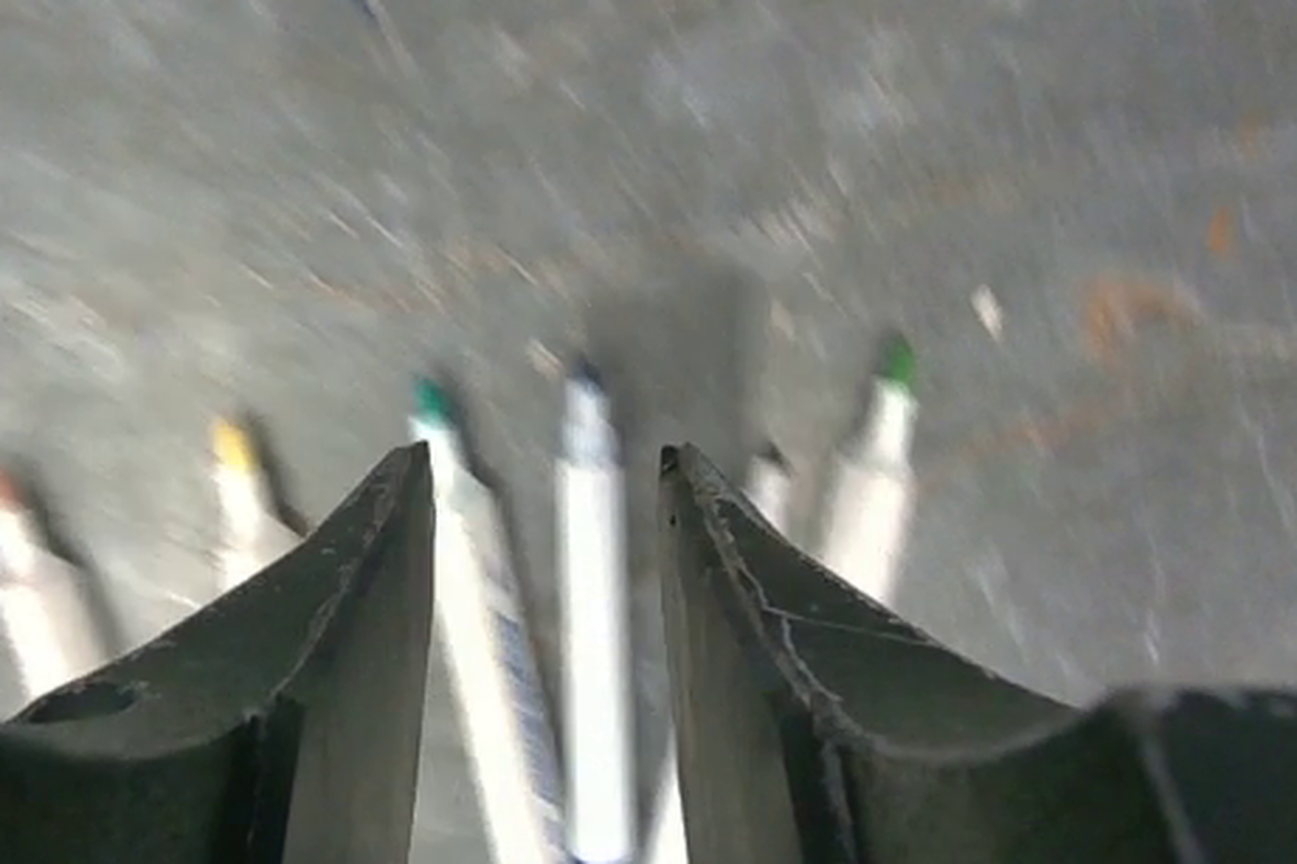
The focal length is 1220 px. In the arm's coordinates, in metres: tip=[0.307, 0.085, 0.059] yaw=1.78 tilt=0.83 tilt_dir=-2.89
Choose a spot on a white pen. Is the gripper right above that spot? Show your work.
White pen: pixel (479, 612)
Spot straight below the gripper: (565, 420)
Error right in the image ≈ -0.015 m
Error up in the image ≈ -0.031 m
Image right, in the arm's axes = (cos(yaw), sin(yaw)) = (cos(1.78), sin(1.78)) = (-0.208, 0.978)
Image up, in the arm's axes = (-sin(yaw), cos(yaw)) = (-0.978, -0.208)
Move = error right × image right + error up × image up = -0.015 × (-0.208, 0.978) + (-0.031) × (-0.978, -0.208) = (0.033, -0.008) m
Goal = tip + move = (0.307, 0.085) + (0.033, -0.008) = (0.340, 0.077) m
Distance to move = √(0.033² + (-0.008)²) = 0.034 m
Lined up (within 0.02 m)? 0.034 ≥ 0.02, so no
